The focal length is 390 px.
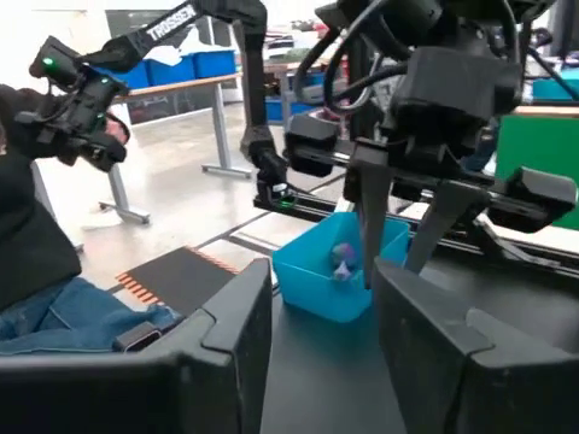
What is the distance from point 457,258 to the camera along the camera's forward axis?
24.77 inches

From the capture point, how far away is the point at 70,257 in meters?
0.748

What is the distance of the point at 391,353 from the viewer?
91 millimetres

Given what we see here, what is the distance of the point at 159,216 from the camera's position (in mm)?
3407

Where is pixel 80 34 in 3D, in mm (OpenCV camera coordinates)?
(-2248, -1962, 4105)

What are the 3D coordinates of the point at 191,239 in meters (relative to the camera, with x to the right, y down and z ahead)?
(-0.739, 0.167, 2.926)

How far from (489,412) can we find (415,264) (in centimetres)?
19.6

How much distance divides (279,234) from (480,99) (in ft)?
8.803

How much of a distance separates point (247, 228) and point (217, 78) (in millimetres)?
1393

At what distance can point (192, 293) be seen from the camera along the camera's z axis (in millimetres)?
2169

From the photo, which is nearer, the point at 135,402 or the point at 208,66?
the point at 135,402

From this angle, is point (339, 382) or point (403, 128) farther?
point (339, 382)

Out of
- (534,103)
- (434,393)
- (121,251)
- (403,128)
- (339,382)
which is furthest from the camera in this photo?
(121,251)

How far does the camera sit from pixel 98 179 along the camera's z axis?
4084mm

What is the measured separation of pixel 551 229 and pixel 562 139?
1070 mm

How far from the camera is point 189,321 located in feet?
0.226

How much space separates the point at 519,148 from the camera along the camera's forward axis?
1629 mm

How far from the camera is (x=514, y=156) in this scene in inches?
64.89

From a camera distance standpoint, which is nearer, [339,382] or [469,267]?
[339,382]

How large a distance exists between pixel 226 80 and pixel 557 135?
269.5 centimetres

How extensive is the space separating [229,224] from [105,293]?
2386 millimetres

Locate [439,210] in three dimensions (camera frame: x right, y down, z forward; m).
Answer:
(0.094, -0.004, 0.246)

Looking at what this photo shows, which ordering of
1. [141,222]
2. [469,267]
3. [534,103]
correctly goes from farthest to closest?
[141,222]
[534,103]
[469,267]
